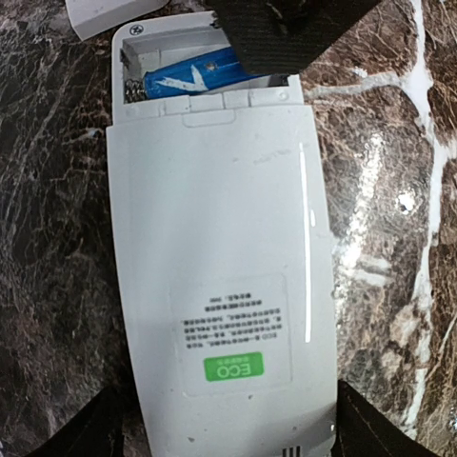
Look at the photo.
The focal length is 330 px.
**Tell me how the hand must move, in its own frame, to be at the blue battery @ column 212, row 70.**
Left: 0.4 centimetres, up: 9.3 centimetres, forward: 2.6 centimetres.

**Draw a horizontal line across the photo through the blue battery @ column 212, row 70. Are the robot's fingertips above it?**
No.

